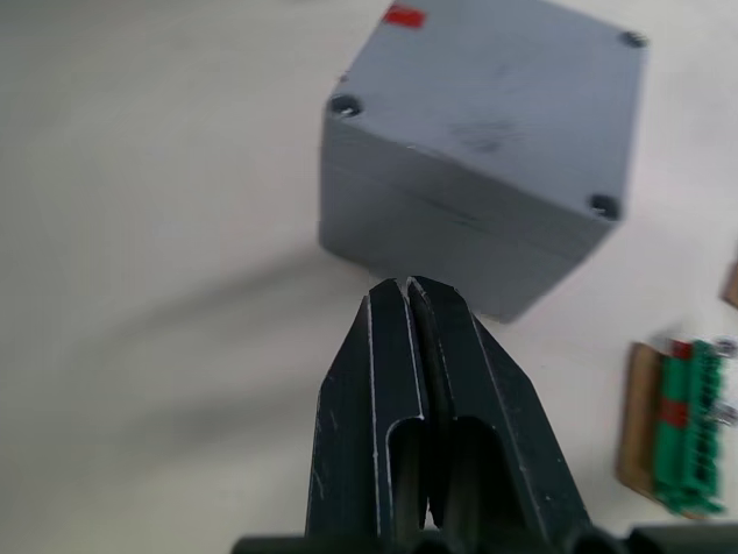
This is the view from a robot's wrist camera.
Which sits further from the lens, the surface at (692,335) or the surface at (545,157)?
surface at (692,335)

Please tell me whether the surface at (508,134) or the surface at (405,327) is farther from the camera.
surface at (508,134)

How far from the camera would you say the surface at (597,148) is (cm)? Leave out the unit.
10.3

